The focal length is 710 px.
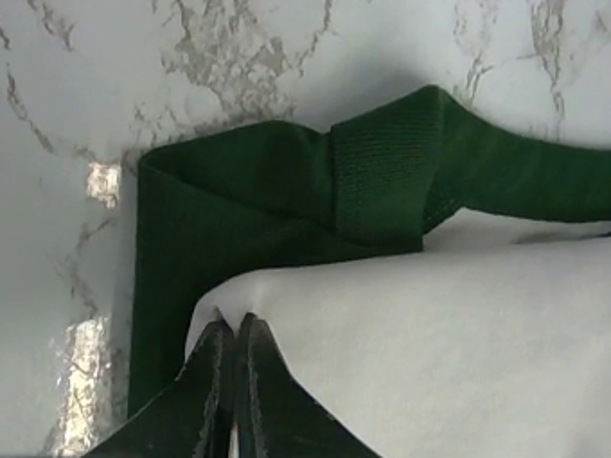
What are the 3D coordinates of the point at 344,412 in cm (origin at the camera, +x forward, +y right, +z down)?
(16.9, 0.9, 4.4)

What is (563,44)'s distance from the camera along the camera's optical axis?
0.687ft

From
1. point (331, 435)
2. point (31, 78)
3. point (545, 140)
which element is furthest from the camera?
point (545, 140)

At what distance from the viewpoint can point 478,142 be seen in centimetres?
19.5

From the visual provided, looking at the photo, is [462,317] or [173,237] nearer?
[173,237]

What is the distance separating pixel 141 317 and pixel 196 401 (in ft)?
0.222

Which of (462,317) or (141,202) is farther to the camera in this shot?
(462,317)

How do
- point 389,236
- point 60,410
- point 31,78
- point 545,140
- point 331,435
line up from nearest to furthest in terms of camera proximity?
1. point 331,435
2. point 31,78
3. point 60,410
4. point 389,236
5. point 545,140

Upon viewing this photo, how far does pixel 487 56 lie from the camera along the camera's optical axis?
0.196 meters

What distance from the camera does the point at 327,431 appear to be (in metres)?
0.087

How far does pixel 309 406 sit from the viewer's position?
0.096m

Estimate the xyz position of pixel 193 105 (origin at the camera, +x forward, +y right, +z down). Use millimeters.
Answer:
(155, -25, -27)

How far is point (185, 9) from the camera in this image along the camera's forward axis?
0.149 meters

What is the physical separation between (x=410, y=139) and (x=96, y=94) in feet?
0.247

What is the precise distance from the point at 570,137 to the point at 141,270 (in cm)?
13.9

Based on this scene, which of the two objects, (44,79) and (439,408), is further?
(439,408)

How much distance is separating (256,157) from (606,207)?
0.425 ft

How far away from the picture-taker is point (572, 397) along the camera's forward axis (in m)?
0.211

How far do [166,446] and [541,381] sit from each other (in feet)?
0.484

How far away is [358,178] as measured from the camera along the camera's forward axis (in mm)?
171

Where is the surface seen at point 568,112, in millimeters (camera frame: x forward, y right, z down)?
(218, 78, -35)

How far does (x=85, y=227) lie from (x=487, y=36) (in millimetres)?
117

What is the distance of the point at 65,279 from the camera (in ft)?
0.493
